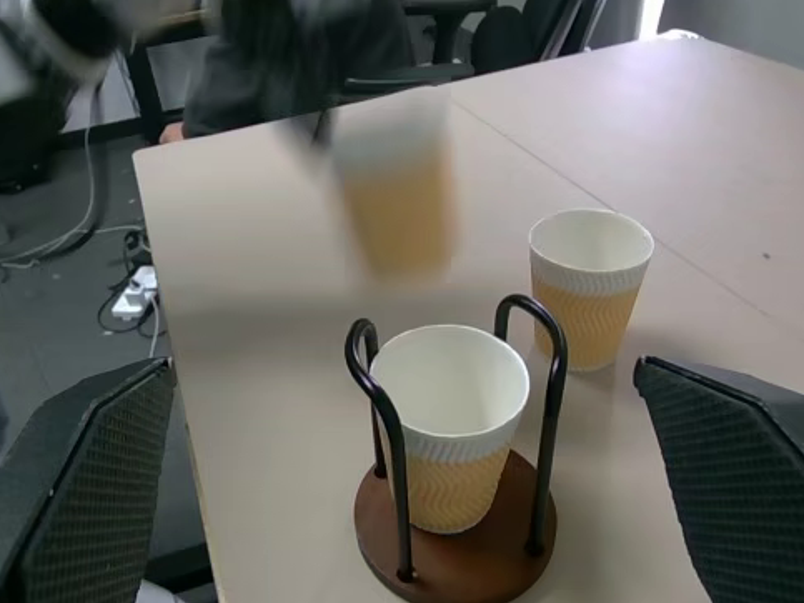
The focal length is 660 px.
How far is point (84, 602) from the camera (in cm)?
6.9
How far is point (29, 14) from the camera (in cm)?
39.7
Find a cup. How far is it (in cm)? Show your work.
Position in the image: (595, 280)
Endpoints: (531, 269), (633, 305)
Apparent size = sqrt((633 - 531)^2 + (305 - 269)^2) = 108 px
Actual size ≈ 6.1 cm
Depth = focal length * actual size / apparent size = 660 * 6.1 / 108 = 37.3 cm
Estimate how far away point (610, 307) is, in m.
0.383
